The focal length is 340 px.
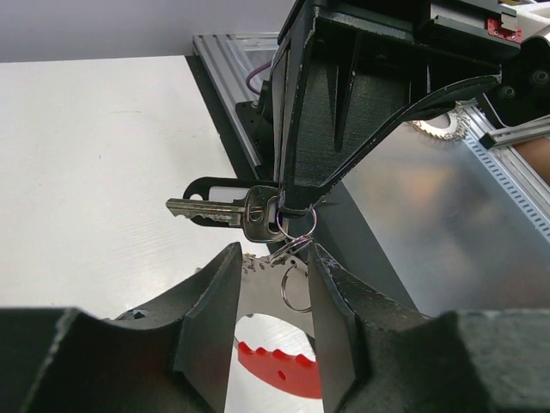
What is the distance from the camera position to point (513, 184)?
0.671 metres

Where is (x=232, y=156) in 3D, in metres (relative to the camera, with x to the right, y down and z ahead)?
(-0.071, -0.089, 0.544)

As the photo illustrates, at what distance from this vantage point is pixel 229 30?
71.7 cm

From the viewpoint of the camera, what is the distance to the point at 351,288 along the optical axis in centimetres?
9.4

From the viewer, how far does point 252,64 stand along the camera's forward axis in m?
0.688

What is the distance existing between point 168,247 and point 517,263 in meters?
0.560

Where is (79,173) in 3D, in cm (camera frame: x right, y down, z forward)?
(-27.1, -5.3, 46.0)

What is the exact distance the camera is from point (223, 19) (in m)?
0.689

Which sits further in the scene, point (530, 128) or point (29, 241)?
point (530, 128)

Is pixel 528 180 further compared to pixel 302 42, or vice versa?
pixel 528 180

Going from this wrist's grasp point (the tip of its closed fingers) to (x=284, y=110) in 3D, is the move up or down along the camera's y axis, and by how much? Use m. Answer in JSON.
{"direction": "up", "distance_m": 0.062}

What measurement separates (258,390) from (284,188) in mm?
307

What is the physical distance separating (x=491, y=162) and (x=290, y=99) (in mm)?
706

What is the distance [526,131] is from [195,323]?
917 mm

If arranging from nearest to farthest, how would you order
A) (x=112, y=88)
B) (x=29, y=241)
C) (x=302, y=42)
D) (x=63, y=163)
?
1. (x=302, y=42)
2. (x=29, y=241)
3. (x=63, y=163)
4. (x=112, y=88)

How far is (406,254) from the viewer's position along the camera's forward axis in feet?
1.680

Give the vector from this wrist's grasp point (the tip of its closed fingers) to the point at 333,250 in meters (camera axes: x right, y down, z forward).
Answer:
(0.082, 0.039, 0.335)

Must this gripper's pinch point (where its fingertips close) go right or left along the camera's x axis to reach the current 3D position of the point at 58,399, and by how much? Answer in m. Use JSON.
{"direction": "left", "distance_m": 0.019}

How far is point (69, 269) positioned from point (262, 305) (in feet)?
1.045

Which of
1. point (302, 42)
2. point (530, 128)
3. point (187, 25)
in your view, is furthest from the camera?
point (530, 128)

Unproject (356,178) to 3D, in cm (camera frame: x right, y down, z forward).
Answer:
(13.5, -5.6, 57.2)

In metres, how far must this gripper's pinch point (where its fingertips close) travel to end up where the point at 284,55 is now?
0.093

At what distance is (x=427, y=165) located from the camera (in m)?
0.639

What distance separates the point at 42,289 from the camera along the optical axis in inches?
14.60

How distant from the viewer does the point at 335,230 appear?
1.651 ft

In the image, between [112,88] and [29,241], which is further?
[112,88]

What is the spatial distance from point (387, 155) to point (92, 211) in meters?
0.495
